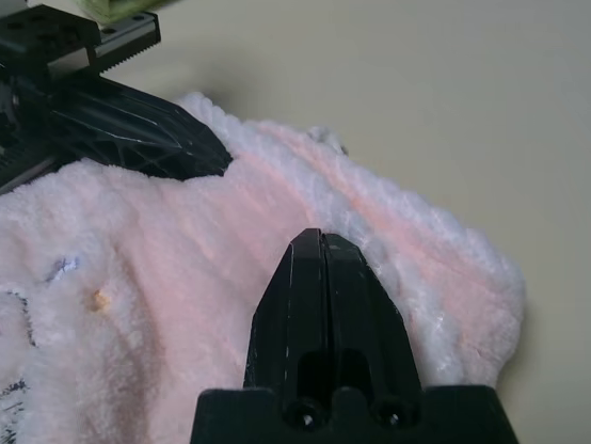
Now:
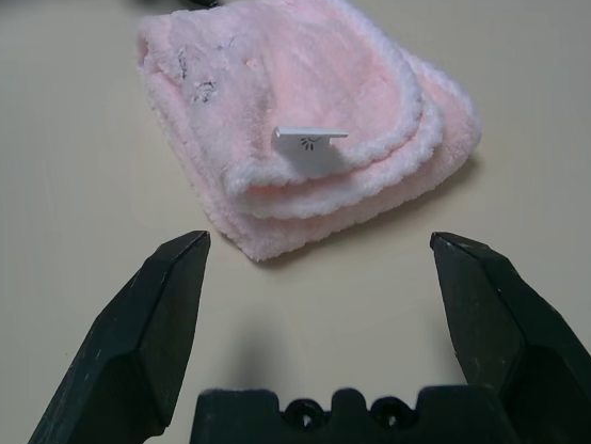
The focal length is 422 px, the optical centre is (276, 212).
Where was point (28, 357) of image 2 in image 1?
out of view
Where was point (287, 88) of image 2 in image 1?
[195, 300]
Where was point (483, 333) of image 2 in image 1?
on the gripper
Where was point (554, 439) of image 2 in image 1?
on the gripper
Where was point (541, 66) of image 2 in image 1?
[564, 77]
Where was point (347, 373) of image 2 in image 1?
out of view
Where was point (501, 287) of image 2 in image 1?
on the gripper
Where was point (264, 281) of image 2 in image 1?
out of view
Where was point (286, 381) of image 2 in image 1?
out of view
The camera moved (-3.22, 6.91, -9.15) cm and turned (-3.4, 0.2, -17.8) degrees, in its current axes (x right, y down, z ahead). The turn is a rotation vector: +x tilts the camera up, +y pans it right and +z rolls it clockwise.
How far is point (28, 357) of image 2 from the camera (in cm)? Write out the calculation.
In image 1: out of view, so can't triangulate
Depth by eye: about 14.8 cm
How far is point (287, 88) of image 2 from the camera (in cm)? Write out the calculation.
In image 1: (195, 300)
Lens distortion: small
Without the rotation = (195, 300) rotated by (3.4, -0.2, 17.8) degrees = (175, 246)
Parallax in y = 246 - 88 = 158 px
Pixels from centre = 246 - 212 = 34 px
Depth = (focal length * move down - pixels from centre * move ahead) / parallax = (422 * 6.91 - 34 * (-9.15)) / 158 = (2916.02 - (-311.1)) / 158 = 3227.12 / 158 = 20.4 cm
